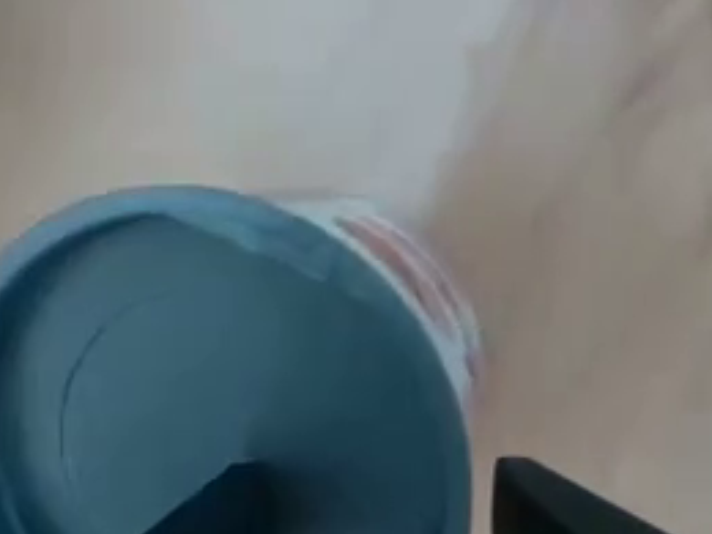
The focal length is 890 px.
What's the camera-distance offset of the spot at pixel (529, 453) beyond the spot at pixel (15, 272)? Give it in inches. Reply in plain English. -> Just about 2.1 inches.
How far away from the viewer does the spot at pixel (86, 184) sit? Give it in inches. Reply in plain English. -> Its depth is about 6.4 inches.
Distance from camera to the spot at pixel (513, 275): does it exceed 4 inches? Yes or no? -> Yes
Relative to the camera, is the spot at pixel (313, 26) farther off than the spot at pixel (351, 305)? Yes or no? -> Yes
